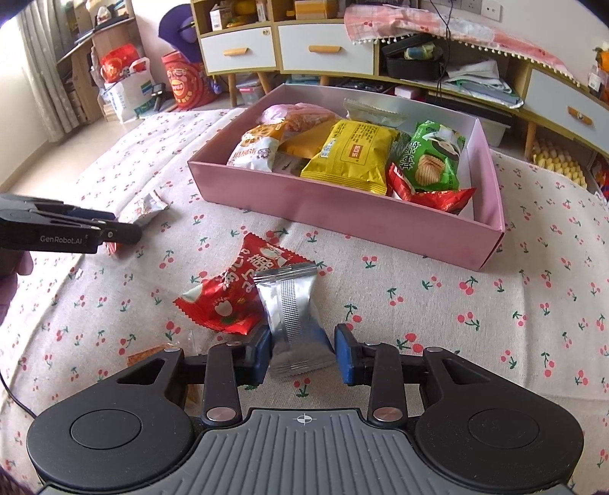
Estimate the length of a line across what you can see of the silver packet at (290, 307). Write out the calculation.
True size ≈ 5.3 cm
Opposite edges: (282, 266), (304, 373)
Apparent size = sqrt((304 - 282)^2 + (373 - 266)^2) = 109 px
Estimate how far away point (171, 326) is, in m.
0.175
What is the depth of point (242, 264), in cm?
17.1
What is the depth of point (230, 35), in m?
0.857
